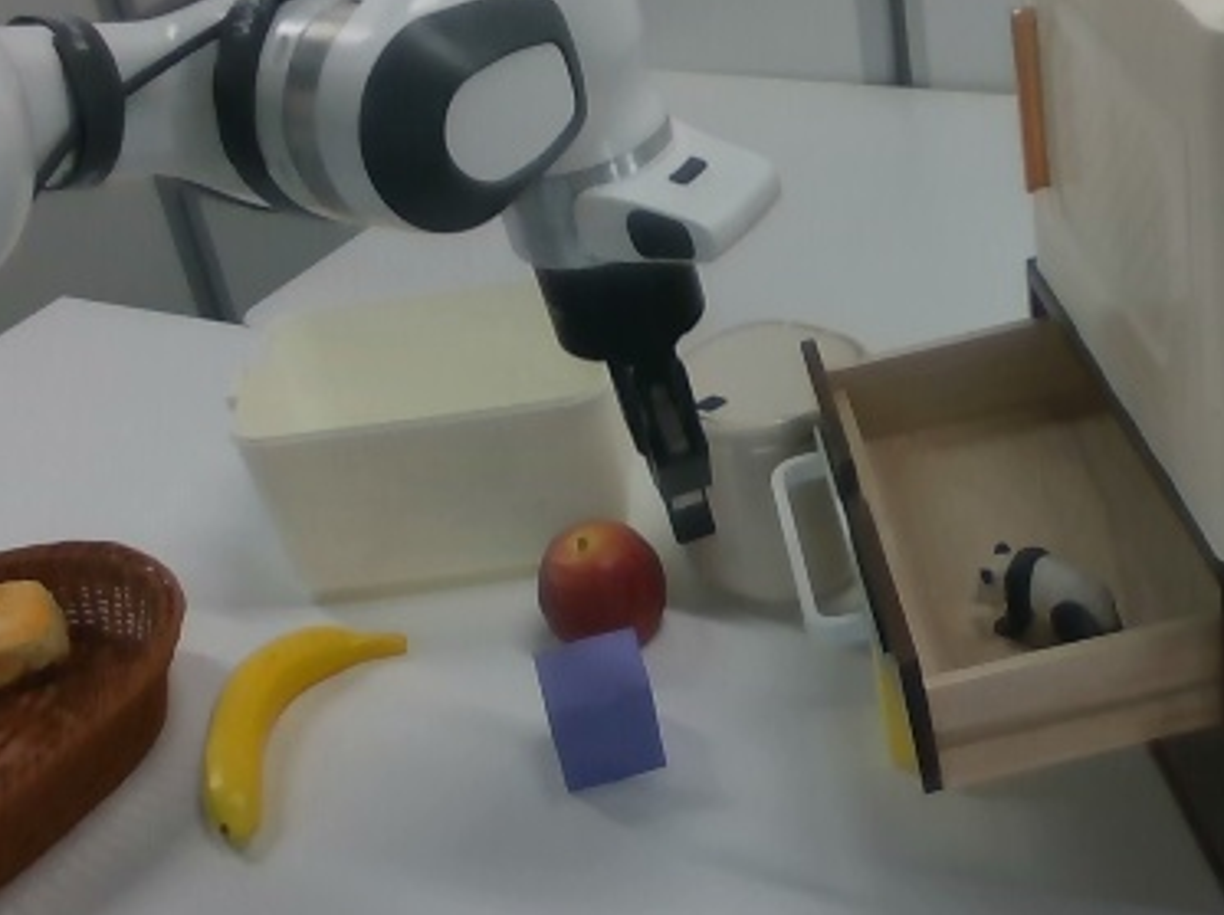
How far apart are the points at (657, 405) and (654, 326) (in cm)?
3.9
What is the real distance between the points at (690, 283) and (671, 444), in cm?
7.7
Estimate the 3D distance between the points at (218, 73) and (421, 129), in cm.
10.5
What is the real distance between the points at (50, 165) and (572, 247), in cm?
22.3
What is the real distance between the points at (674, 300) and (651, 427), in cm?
7.0
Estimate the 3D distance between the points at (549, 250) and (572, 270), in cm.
2.7
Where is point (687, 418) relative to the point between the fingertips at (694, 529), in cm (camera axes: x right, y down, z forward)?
0.0, -5.5, -5.0
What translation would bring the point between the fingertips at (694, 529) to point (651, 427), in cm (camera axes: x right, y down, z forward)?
-1.6, -4.9, -7.1
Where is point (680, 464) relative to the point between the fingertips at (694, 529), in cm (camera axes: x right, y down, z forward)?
0.0, -3.1, -8.7
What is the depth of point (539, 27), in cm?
80.6
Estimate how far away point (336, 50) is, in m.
0.781
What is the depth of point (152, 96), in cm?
81.3
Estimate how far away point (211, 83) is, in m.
0.820
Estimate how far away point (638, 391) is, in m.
0.944
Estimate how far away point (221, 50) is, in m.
0.818
